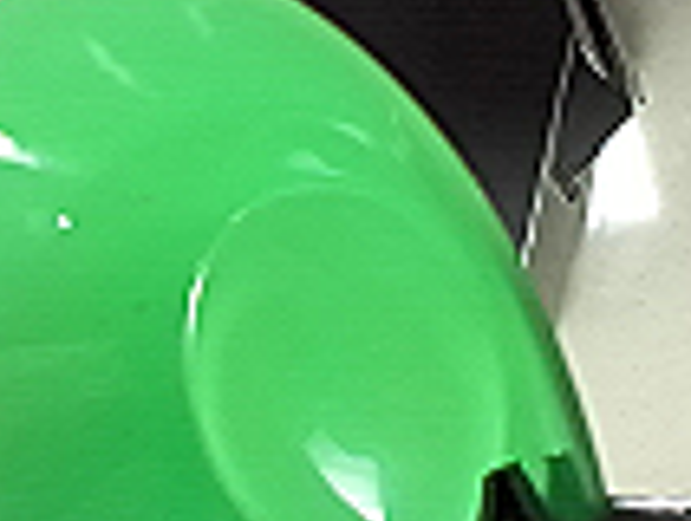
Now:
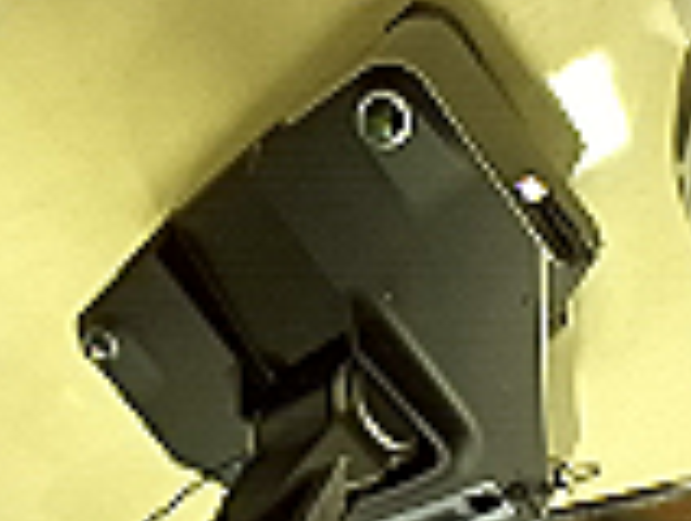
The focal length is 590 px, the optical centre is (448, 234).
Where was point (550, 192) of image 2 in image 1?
out of view
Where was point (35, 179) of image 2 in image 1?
out of view
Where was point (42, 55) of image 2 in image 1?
out of view
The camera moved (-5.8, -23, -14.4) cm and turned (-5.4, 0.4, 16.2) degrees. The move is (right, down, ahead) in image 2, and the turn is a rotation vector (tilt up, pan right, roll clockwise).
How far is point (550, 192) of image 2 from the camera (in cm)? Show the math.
Same point in image 1: out of view, so can't triangulate
Depth by eye ≈ 61.8 cm
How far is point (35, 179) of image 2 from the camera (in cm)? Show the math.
Same point in image 1: out of view, so can't triangulate
Depth by eye ≈ 105.3 cm
